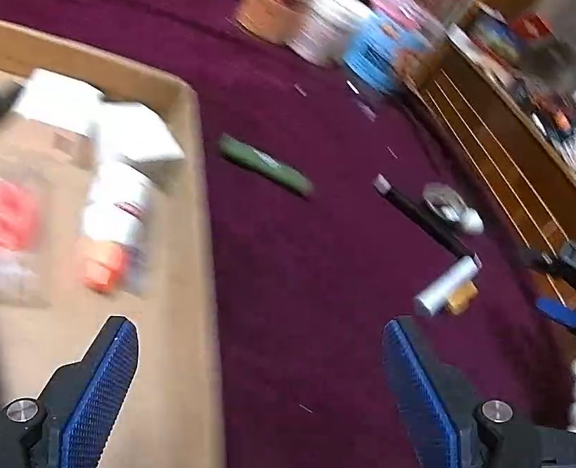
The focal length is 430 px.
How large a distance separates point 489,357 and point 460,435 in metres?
0.330

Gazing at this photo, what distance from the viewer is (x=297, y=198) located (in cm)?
35.0

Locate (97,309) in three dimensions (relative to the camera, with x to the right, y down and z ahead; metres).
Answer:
(-0.091, 0.037, 0.192)

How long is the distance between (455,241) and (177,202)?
31.1cm

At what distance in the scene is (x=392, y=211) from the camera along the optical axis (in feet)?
1.396

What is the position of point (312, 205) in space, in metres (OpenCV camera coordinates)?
(0.020, -0.023, 0.355)

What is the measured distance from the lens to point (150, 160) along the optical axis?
0.252 meters

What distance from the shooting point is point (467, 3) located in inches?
56.29

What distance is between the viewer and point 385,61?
565mm

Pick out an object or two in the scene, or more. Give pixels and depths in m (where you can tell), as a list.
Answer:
- cardboard tray (208, 300)
- orange cap (105, 267): 0.194 m
- green bar (265, 163): 0.339 m

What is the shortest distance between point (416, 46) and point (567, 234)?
0.714 meters

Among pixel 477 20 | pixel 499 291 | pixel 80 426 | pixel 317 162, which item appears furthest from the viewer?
pixel 477 20

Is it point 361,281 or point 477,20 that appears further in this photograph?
point 477,20

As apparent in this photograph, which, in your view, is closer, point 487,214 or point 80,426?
point 80,426

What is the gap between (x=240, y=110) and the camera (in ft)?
1.284

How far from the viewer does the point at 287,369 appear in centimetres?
23.5

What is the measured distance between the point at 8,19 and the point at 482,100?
1322 mm

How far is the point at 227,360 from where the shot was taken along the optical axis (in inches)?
8.58
